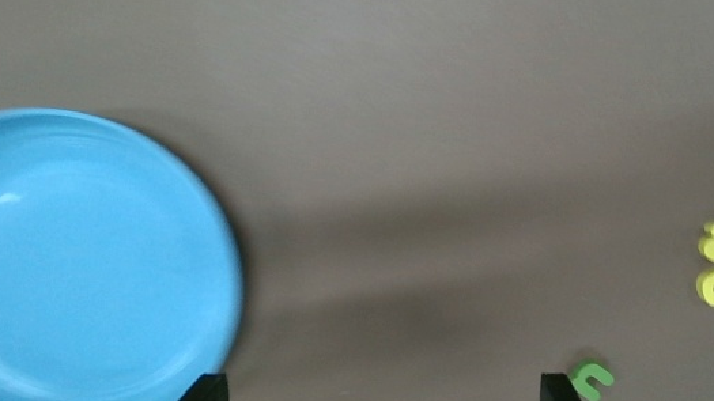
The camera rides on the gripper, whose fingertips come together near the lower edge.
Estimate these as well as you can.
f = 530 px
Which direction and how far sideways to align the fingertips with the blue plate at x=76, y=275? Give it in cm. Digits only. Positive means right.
-19.4
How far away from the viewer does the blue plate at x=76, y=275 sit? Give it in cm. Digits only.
31.1
